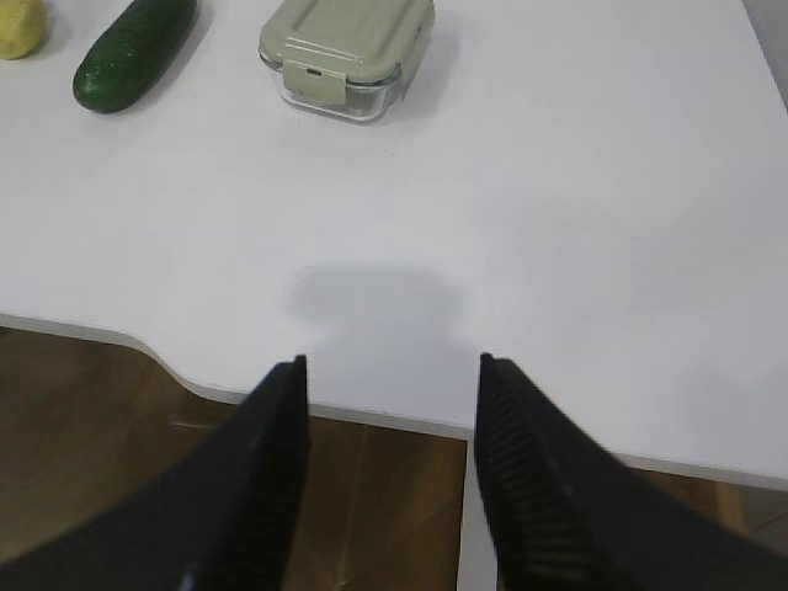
offset from gripper axis to the cucumber at (140, 43) ... Left 7 inches, then up 2 inches.
the cucumber at (140, 43) camera range ... 17 inches.
